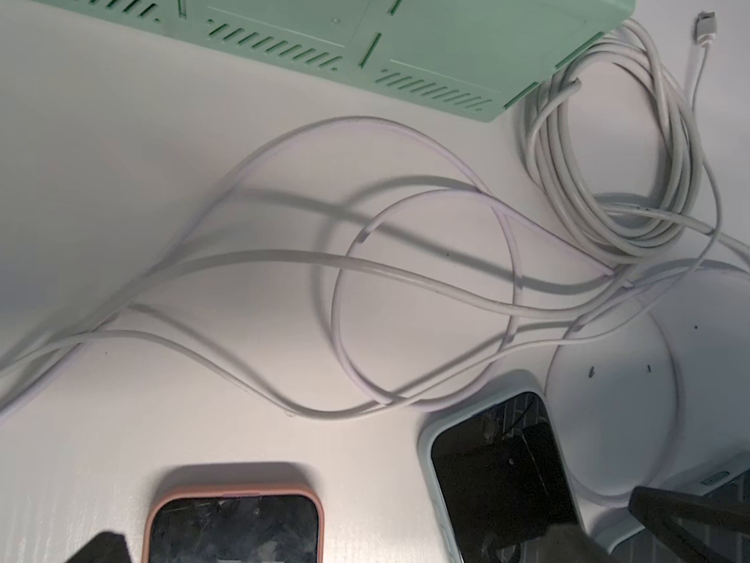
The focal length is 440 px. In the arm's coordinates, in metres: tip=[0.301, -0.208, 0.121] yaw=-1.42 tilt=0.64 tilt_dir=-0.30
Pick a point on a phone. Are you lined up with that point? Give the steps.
Phone: at (492, 464)
Where the gripper would land, going straight down: (264, 427)
Gap right in the picture ~ 0.111 m
Gap up in the picture ~ -0.022 m
Picture right, in the arm's axes = (cos(yaw), sin(yaw)) = (cos(-1.42), sin(-1.42)) = (0.150, -0.989)
Picture up, in the arm's axes = (-sin(yaw), cos(yaw)) = (0.989, 0.150)
Move = gap right * picture right + gap up * picture up = 0.111 * (0.150, -0.989) + (-0.022) * (0.989, 0.150) = (-0.005, -0.113) m
Target = tip + move = (0.301, -0.208) + (-0.005, -0.113) = (0.296, -0.321) m
Length of the move = sqrt((-0.005)**2 + (-0.113)**2) = 0.113 m
Lined up (within 0.02 m)? 0.113 >= 0.02, so no
